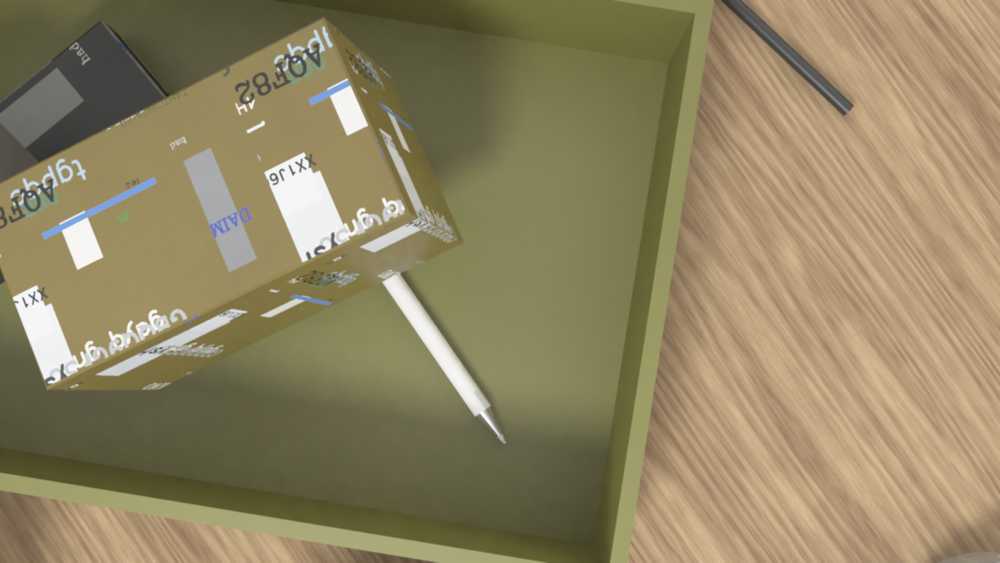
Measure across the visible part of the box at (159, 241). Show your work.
Real size ≈ 14.1 cm
Opposite edges: (16, 310), (410, 122)
Size in the image = √((410 − 16)² + (310 − 122)²) = 437 px
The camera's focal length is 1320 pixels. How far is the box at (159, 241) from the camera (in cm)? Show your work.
Distance from the camera = focal length × real size / size in the image = 1320 × 14.1 / 437 = 42.6 cm
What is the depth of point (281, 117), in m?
0.395
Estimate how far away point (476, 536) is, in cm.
47.1
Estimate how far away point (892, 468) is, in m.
0.510
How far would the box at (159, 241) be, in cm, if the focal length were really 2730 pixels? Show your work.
Distance from the camera = focal length × real size / size in the image = 2730 × 14.1 / 437 = 88.1 cm
